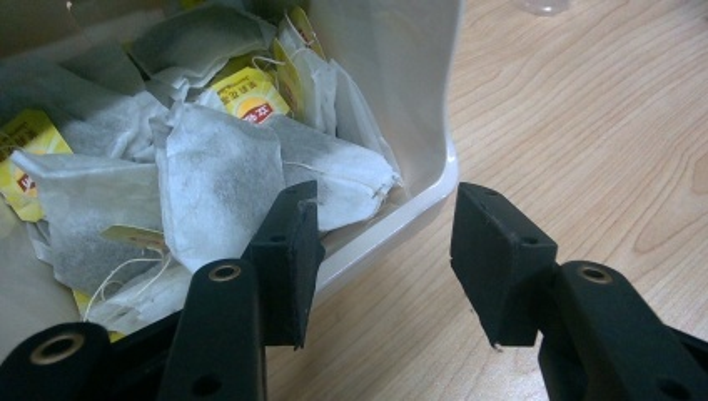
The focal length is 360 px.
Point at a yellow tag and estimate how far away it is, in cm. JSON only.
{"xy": [249, 96], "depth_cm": 14.8}
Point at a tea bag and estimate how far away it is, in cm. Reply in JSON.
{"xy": [99, 194], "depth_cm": 10.8}
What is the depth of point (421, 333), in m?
0.154
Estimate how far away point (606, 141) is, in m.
0.214
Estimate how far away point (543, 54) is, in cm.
25.8
